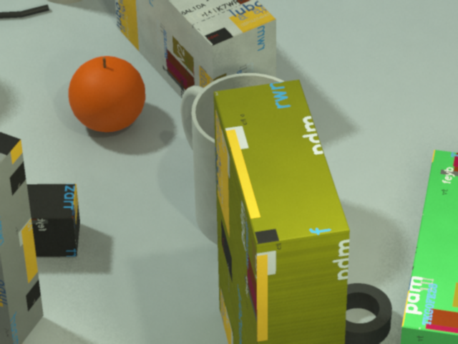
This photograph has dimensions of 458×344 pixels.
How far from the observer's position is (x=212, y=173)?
1.455 meters

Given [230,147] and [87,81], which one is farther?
[87,81]

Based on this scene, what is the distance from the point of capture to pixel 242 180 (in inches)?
48.61

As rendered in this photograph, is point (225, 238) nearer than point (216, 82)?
Yes

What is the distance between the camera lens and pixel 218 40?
1536 millimetres

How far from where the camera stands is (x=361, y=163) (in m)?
1.576

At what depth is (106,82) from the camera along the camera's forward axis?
61.69 inches

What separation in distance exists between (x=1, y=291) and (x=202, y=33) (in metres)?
0.299

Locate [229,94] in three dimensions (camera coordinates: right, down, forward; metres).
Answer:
(0.000, -0.054, 1.296)

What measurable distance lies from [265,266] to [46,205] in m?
0.321

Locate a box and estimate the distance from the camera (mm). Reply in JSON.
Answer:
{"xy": [200, 38], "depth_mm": 1547}

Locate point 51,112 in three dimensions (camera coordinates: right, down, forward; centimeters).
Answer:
(-15.6, -5.2, 162.8)

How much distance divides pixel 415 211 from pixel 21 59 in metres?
0.394

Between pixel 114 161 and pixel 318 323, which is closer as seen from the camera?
pixel 318 323

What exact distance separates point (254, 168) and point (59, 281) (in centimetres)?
30.0

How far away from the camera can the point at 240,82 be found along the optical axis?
1490 millimetres

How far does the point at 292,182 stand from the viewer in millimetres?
1233

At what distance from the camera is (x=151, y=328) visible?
57.01 inches
